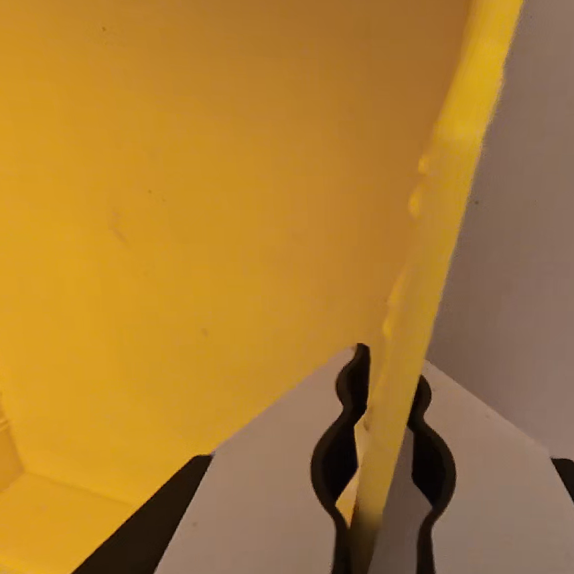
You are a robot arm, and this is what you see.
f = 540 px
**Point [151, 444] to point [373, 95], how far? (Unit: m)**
Approx. 0.174 m.

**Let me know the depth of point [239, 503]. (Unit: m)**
Approx. 0.084 m.

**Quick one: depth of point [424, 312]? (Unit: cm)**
Approx. 9.4 cm.

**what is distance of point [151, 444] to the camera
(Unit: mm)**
Approx. 251 mm.

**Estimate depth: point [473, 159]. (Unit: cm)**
Approx. 8.2 cm.

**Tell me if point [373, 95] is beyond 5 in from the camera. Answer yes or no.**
Yes.

